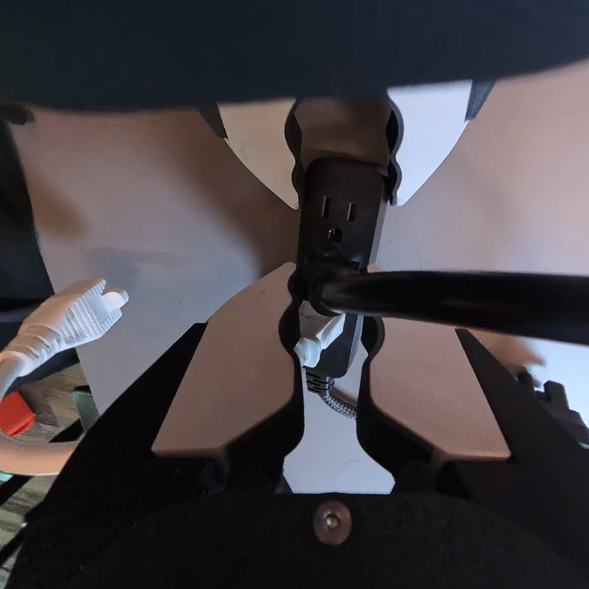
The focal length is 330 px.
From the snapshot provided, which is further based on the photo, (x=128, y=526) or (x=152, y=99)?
(x=128, y=526)

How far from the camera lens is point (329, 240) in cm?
16.1

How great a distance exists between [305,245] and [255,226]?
46 mm

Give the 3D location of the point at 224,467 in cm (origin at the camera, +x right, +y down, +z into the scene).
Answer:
(-1.2, 3.3, 6.5)

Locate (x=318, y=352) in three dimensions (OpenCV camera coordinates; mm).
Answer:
(12, 26, 152)

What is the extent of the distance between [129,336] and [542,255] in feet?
0.92

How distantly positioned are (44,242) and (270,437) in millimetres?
260

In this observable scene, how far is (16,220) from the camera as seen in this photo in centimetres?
23.8

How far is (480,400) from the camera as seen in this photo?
2.70 inches

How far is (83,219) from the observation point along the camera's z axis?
9.33 inches

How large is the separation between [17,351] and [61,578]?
0.13 m

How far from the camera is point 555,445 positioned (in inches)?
2.30

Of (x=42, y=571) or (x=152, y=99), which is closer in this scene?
(x=152, y=99)

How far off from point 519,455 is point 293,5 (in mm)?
75

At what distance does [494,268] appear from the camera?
0.16 metres

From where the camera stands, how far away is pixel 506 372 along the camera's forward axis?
0.07 metres

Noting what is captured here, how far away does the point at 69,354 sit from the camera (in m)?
0.31

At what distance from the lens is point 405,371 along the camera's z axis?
3.05 inches

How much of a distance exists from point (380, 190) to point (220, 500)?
0.429ft

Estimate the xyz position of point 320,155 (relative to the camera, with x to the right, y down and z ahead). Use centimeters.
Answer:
(1.5, -7.3, 17.0)
